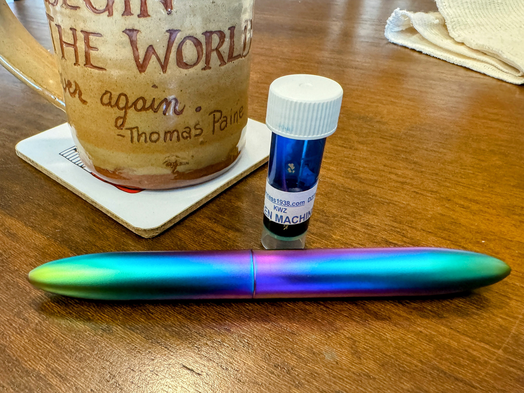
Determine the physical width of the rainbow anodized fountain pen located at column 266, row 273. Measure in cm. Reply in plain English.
The rainbow anodized fountain pen located at column 266, row 273 is roughly 1.2 cm across.
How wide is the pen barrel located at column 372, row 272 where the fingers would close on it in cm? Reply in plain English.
For the pen barrel located at column 372, row 272, the width is 1.3 cm.
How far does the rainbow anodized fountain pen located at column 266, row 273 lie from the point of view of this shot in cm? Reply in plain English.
From where the picture was taken, the rainbow anodized fountain pen located at column 266, row 273 is about 16.2 cm away.
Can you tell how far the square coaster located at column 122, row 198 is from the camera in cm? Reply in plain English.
The square coaster located at column 122, row 198 lies at roughly 19.6 cm from the camera.
